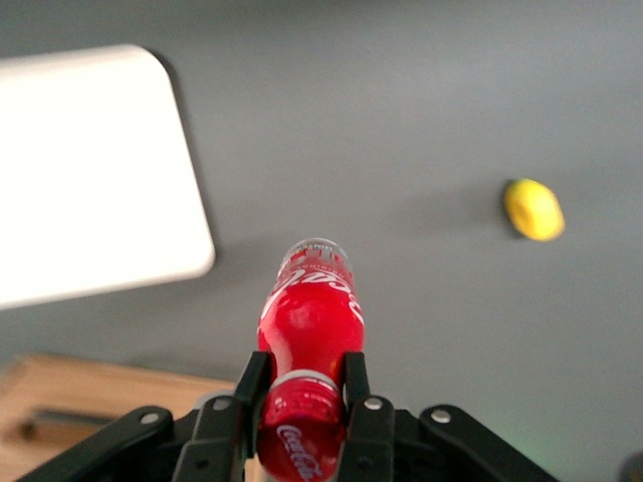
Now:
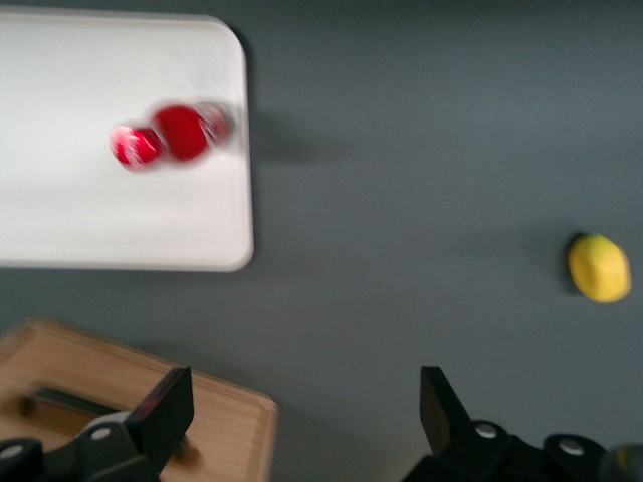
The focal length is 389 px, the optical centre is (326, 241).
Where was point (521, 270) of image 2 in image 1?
[466, 224]
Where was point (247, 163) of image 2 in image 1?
[192, 172]
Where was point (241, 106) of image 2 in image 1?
[176, 122]
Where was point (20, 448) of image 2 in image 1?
on the gripper
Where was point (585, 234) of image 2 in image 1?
[515, 181]
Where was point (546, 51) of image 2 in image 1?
[440, 22]
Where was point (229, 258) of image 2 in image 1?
[196, 263]
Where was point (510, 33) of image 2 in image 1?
[404, 12]
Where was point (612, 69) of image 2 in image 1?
[502, 28]
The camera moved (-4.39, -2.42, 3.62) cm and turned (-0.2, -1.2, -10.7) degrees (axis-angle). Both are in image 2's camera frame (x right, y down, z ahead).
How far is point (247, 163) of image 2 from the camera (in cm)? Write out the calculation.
In image 1: (192, 172)
Lens distortion: small
Without the rotation = (192, 172) rotated by (0.2, 1.2, 10.7) degrees = (216, 148)
Shift in x = 216 - 247 = -31 px
Pixels from centre = 216 - 326 = -110 px
Depth = (focal length * move right - pixels from centre * move ahead) / shift = (389 * (-4.39) - (-110) * 3.62) / (-31) = (-1707.71 - (-398.2)) / (-31) = -1309.51 / (-31) = 42.2 cm
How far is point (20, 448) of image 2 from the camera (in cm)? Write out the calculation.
In image 1: it moves with the camera, so can't triangulate
Depth ≈ 9.6 cm
